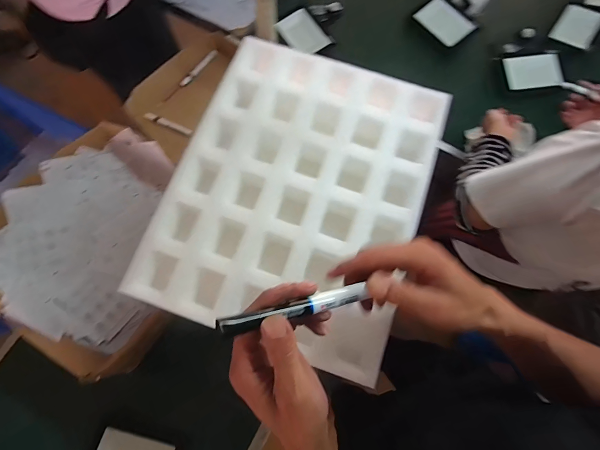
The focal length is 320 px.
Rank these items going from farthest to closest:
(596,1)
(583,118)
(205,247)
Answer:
1. (596,1)
2. (583,118)
3. (205,247)

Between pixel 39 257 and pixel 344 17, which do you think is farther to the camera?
pixel 344 17

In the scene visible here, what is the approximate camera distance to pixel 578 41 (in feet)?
3.310

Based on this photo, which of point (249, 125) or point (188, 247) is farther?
point (249, 125)

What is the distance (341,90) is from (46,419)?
2.890 feet

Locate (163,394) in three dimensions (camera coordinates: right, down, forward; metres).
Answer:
(-0.300, 0.373, 0.702)

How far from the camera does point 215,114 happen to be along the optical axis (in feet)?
1.537

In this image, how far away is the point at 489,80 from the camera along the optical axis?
97.3 cm

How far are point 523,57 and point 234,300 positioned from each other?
106.1 centimetres

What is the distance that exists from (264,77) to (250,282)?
0.307 meters

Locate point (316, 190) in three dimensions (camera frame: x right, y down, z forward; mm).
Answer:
(22, -46, 434)

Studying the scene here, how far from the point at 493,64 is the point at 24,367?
1.427m

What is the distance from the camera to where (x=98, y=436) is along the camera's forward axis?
64.8 centimetres

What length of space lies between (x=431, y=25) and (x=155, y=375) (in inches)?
47.68

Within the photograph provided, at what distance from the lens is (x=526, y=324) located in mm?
306

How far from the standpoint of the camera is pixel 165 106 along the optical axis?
0.929 metres

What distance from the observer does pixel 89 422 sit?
2.144 feet

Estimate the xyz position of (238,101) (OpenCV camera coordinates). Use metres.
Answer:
(-0.091, -0.183, 0.477)

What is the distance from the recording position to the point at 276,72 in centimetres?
49.0

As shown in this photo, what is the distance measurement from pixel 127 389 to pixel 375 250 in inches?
26.50

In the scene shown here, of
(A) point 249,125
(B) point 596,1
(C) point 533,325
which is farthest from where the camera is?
(B) point 596,1

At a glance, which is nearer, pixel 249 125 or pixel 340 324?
pixel 340 324

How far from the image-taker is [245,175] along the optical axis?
446mm
